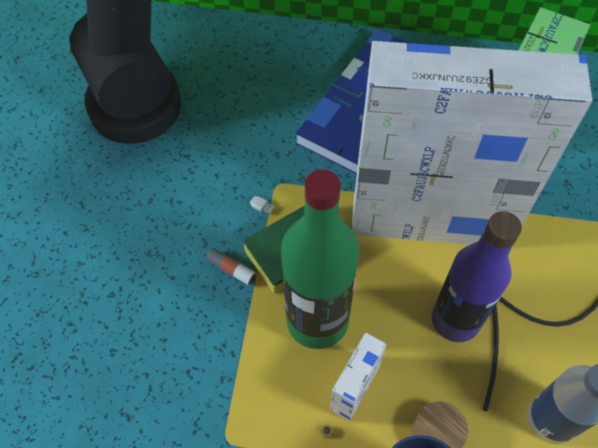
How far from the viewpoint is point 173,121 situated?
960 millimetres

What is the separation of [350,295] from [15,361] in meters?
0.409

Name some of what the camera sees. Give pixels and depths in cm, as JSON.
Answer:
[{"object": "bottle", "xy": [476, 280], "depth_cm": 67.3}, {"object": "plug", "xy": [261, 204], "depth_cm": 88.9}]

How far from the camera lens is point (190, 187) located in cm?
91.6

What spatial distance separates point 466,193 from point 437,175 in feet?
0.159

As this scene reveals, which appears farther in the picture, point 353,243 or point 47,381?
point 47,381

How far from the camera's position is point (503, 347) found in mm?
800

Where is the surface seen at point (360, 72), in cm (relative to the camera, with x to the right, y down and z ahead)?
(9.0, -22.0, 98.3)

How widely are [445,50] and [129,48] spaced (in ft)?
1.325

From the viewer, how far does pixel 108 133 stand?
36.86 inches

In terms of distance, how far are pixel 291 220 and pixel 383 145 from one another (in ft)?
0.640

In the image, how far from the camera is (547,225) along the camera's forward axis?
34.69 inches

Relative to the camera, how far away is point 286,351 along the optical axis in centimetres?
80.1

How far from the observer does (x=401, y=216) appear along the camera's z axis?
2.699 ft

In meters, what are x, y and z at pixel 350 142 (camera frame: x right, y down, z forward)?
(0.071, -0.110, 0.921)

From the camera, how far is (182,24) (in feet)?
3.500

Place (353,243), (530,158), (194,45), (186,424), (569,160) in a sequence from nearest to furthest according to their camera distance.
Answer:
(353,243), (530,158), (186,424), (569,160), (194,45)

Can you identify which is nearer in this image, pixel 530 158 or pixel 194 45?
pixel 530 158
